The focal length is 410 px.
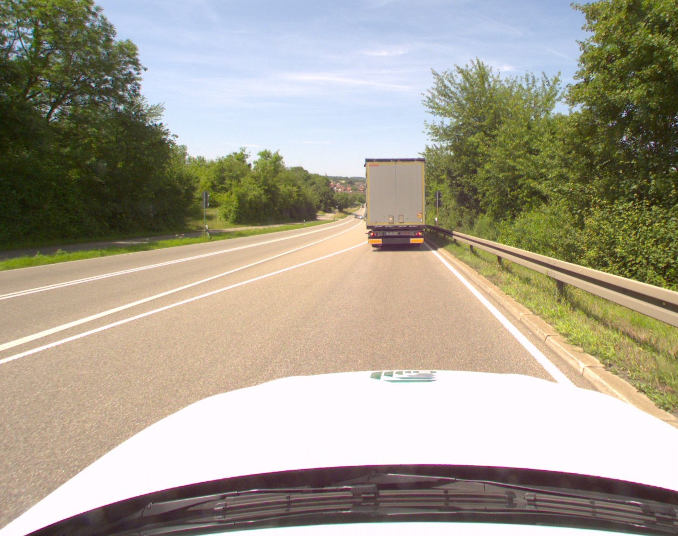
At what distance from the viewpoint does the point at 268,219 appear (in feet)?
235

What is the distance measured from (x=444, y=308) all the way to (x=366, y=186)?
433 inches

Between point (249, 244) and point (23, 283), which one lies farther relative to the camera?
point (249, 244)

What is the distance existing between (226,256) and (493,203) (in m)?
13.0

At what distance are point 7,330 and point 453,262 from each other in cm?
1026

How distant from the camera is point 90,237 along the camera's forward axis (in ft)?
95.6

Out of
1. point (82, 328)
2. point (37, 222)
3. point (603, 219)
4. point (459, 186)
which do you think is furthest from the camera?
point (459, 186)

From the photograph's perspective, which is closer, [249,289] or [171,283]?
[249,289]

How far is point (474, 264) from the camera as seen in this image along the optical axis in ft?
36.1

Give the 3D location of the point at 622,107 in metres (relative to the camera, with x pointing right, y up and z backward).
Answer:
(6.07, 3.35, -7.66)

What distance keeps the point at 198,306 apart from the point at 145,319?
37.9 inches

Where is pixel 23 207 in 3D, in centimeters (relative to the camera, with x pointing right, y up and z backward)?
(-1798, 371, -2661)

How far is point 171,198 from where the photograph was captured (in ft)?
137

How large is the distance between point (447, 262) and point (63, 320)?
962 centimetres

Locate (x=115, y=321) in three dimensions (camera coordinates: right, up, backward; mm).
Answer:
(-3260, -741, -6864)

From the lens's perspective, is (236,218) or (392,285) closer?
(392,285)

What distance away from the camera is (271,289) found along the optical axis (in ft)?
29.8

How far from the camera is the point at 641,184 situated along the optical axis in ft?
25.5

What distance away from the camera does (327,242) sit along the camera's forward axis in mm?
24565

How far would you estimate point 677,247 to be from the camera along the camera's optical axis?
6.08 m

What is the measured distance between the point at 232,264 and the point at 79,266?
491 centimetres

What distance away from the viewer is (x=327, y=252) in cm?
1789

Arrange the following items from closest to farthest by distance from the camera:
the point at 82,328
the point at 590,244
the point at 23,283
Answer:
1. the point at 82,328
2. the point at 590,244
3. the point at 23,283
